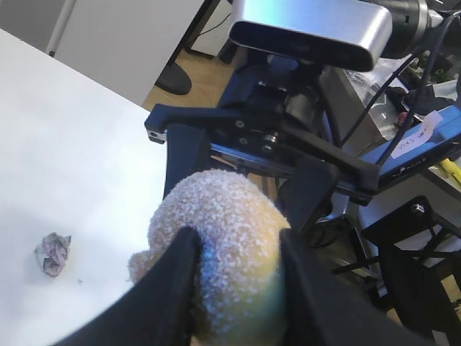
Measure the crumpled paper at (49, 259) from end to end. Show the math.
Physical span ~ 4.3 cm
Opposite edges: (47, 274), (55, 233)
Span in the image = sqrt((55 - 47)**2 + (274 - 233)**2) = 42 px
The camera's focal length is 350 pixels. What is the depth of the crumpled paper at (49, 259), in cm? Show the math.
Depth = focal length * physical span / span in the image = 350 * 4.3 / 42 = 35.8 cm
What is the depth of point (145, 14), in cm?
137.7
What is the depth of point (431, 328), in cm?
141.6
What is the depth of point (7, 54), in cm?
58.1
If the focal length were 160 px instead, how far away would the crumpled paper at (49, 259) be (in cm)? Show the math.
Depth = focal length * physical span / span in the image = 160 * 4.3 / 42 = 16.4 cm
